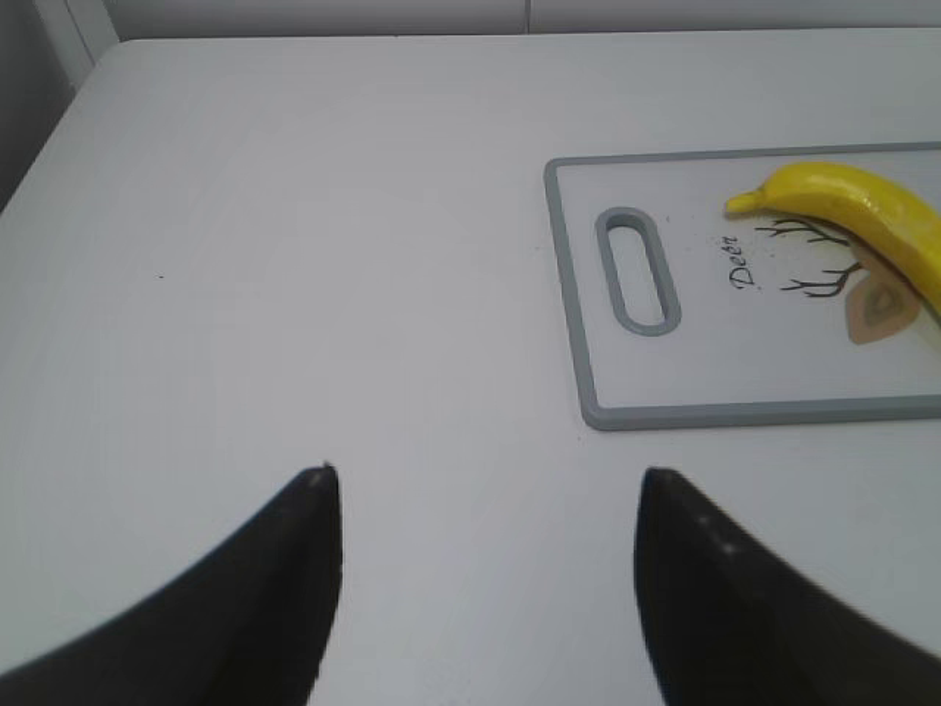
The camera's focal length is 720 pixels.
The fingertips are 21.9 cm off the table.
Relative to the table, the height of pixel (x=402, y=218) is 0.0 cm.
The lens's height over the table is 33.2 cm.
